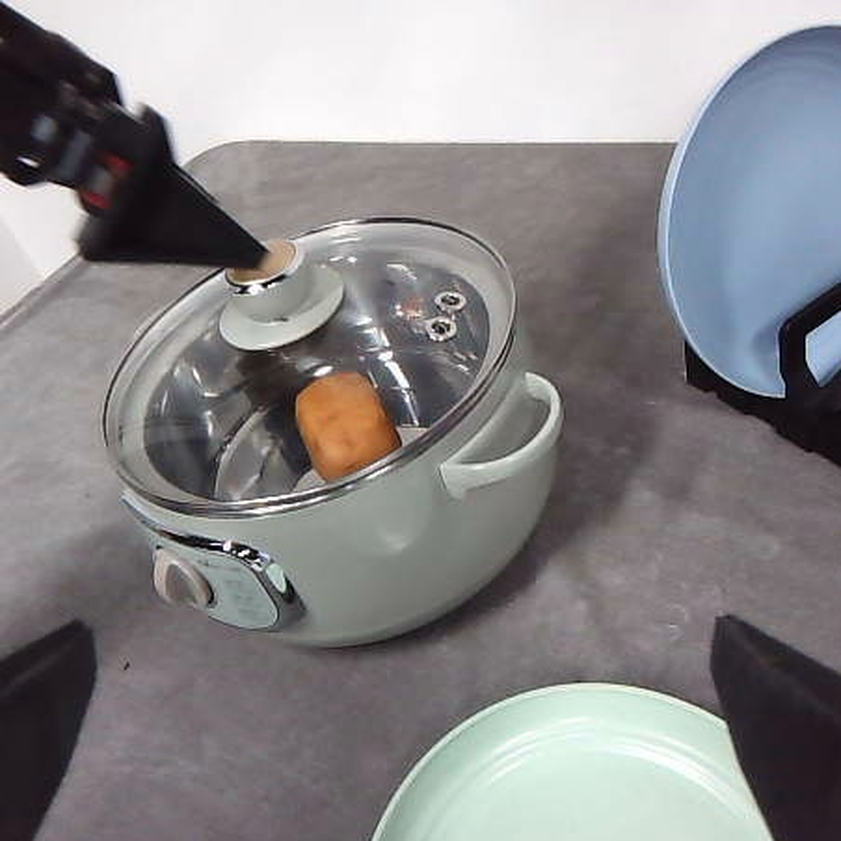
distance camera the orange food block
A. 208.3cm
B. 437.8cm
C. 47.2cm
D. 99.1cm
C. 47.2cm

